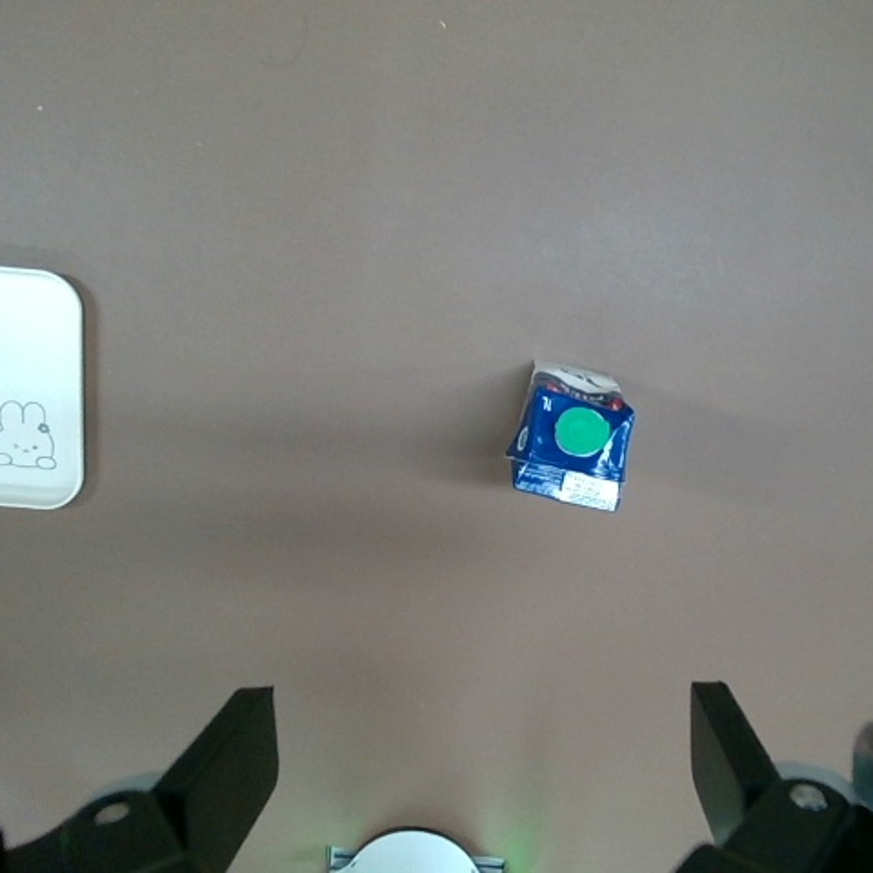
> Find the offset of the green cap from the fingertip point, expressed in the gripper frame. I need it in inches. Positive means right and down and forward.
1.9, -1.2, 12.2
